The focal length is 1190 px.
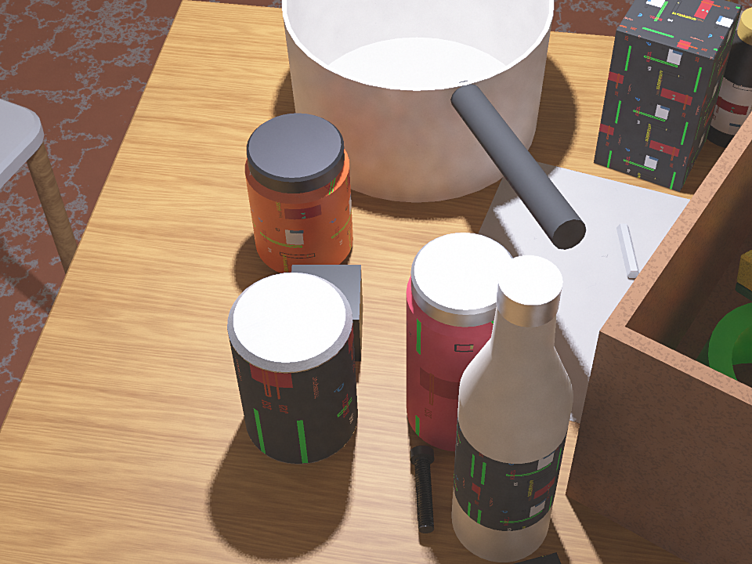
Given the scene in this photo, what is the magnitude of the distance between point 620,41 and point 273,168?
26.0 centimetres

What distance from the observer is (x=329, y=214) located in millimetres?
810

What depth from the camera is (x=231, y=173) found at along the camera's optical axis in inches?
36.47

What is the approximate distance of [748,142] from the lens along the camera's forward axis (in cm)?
69.5

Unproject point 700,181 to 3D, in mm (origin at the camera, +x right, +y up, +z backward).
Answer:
(250, 77, -911)

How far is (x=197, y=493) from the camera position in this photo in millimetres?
747

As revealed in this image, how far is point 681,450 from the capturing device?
2.093 feet

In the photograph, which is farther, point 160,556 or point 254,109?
point 254,109

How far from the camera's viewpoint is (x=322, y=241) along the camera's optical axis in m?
0.83

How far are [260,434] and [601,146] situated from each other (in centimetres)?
35.7

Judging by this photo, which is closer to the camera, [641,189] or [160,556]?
[160,556]

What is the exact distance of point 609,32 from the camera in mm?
2282

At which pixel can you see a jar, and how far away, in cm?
(447, 327), 66.3 cm

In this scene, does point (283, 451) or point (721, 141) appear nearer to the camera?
point (283, 451)

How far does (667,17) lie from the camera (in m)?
0.83

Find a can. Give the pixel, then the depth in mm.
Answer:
(295, 366), 675 mm

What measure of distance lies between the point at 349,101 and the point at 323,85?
0.076 feet

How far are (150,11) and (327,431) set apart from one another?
178.5 cm

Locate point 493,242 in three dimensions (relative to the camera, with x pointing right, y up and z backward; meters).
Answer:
(0.067, 0.023, -0.680)
